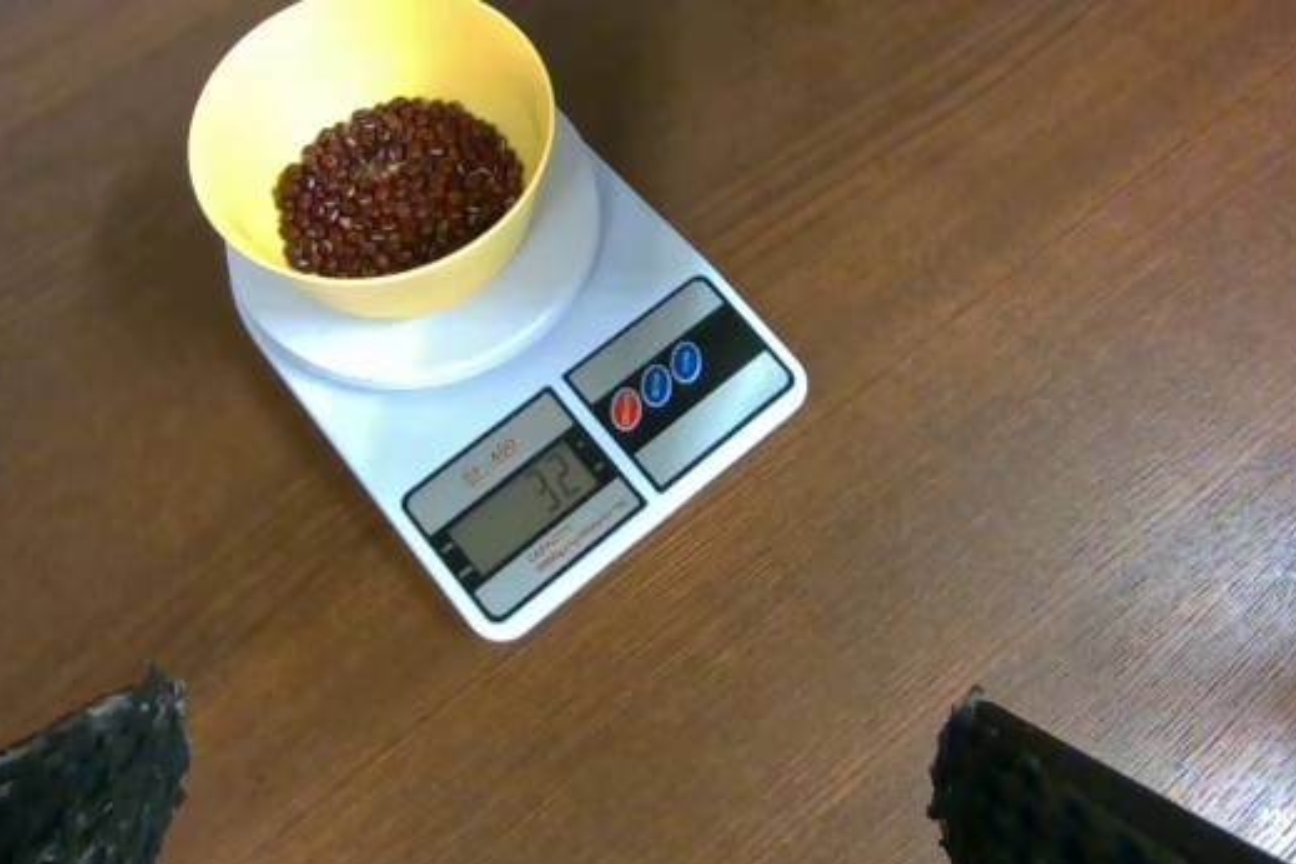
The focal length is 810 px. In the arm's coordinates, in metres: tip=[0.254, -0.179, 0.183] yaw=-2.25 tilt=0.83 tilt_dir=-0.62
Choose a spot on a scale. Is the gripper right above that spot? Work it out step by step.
Scale: pixel (535, 413)
Where the gripper would land: (605, 754)
Offset right in the picture ≈ -0.024 m
Offset up in the picture ≈ 0.116 m
Picture right, in the arm's axes = (cos(yaw), sin(yaw)) = (cos(-2.25), sin(-2.25)) = (-0.628, -0.778)
Picture up, in the arm's axes = (-sin(yaw), cos(yaw)) = (0.778, -0.628)
Move = offset right × picture right + offset up × picture up = -0.024 × (-0.628, -0.778) + 0.116 × (0.778, -0.628) = (0.105, -0.054) m
Goal = tip + move = (0.254, -0.179) + (0.105, -0.054) = (0.359, -0.233) m
Distance to move = √(0.105² + (-0.054)²) = 0.118 m
Lined up (within 0.02 m)? 0.118 ≥ 0.02, so no
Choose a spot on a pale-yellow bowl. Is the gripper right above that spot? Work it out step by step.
Pale-yellow bowl: pixel (340, 53)
Where the gripper would land: (605, 754)
Offset right in the picture ≈ -0.094 m
Offset up in the picture ≈ 0.237 m
Picture right, in the arm's axes = (cos(yaw), sin(yaw)) = (cos(-2.25), sin(-2.25)) = (-0.628, -0.778)
Picture up, in the arm's axes = (-sin(yaw), cos(yaw)) = (0.778, -0.628)
Move = offset right × picture right + offset up × picture up = -0.094 × (-0.628, -0.778) + 0.237 × (0.778, -0.628) = (0.243, -0.076) m
Goal = tip + move = (0.254, -0.179) + (0.243, -0.076) = (0.497, -0.255) m
Distance to move = √(0.243² + (-0.076)²) = 0.255 m
Lined up (within 0.02 m)? 0.255 ≥ 0.02, so no
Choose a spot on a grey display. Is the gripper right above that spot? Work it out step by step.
Grey display: pixel (548, 488)
Where the gripper would land: (605, 754)
Offset right in the picture ≈ -0.018 m
Offset up in the picture ≈ 0.088 m
Picture right, in the arm's axes = (cos(yaw), sin(yaw)) = (cos(-2.25), sin(-2.25)) = (-0.628, -0.778)
Picture up, in the arm's axes = (-sin(yaw), cos(yaw)) = (0.778, -0.628)
Move = offset right × picture right + offset up × picture up = -0.018 × (-0.628, -0.778) + 0.088 × (0.778, -0.628) = (0.080, -0.041) m
Goal = tip + move = (0.254, -0.179) + (0.080, -0.041) = (0.334, -0.220) m
Distance to move = √(0.080² + (-0.041)²) = 0.090 m
Lined up (within 0.02 m)? 0.090 ≥ 0.02, so no
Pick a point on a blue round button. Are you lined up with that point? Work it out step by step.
Blue round button: pixel (685, 353)
Where the gripper would land: (605, 754)
Offset right in the picture ≈ 0.031 m
Offset up in the picture ≈ 0.140 m
Picture right, in the arm's axes = (cos(yaw), sin(yaw)) = (cos(-2.25), sin(-2.25)) = (-0.628, -0.778)
Picture up, in the arm's axes = (-sin(yaw), cos(yaw)) = (0.778, -0.628)
Move = offset right × picture right + offset up × picture up = 0.031 × (-0.628, -0.778) + 0.140 × (0.778, -0.628) = (0.089, -0.112) m
Goal = tip + move = (0.254, -0.179) + (0.089, -0.112) = (0.343, -0.291) m
Distance to move = √(0.089² + (-0.112)²) = 0.143 m
Lined up (within 0.02 m)? 0.143 ≥ 0.02, so no
